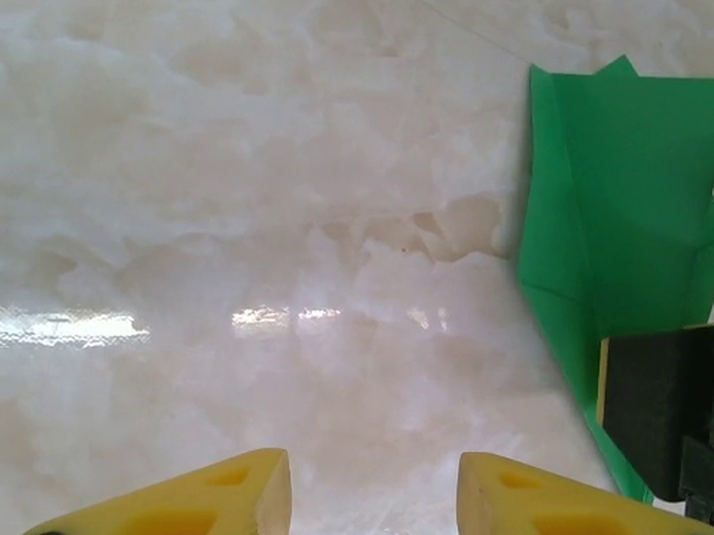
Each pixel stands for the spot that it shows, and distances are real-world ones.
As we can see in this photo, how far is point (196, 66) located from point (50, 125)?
52 mm

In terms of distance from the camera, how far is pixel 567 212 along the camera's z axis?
242mm

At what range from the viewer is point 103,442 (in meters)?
0.185

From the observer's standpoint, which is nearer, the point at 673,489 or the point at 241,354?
the point at 673,489

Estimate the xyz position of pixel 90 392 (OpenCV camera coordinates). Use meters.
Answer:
(-0.087, 0.041, 0.185)

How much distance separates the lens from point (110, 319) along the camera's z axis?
18.8cm

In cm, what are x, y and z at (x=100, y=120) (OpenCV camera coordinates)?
(-8.6, -4.9, 19.2)

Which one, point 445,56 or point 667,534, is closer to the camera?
point 667,534

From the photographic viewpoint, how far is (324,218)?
0.211 metres

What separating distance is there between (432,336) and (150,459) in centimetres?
11.0

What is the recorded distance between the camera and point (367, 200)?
216 mm

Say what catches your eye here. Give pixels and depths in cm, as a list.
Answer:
- pale marbled worktop [209,138]: 20.1 cm
- plane [624,210]: 24.3 cm

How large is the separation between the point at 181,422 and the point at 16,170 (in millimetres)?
98

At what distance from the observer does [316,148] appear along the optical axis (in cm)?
21.2

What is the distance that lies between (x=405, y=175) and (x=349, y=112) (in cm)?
3.2

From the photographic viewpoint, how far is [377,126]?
220mm

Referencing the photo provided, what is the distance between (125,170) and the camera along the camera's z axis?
0.632 feet

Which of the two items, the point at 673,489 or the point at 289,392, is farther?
the point at 289,392
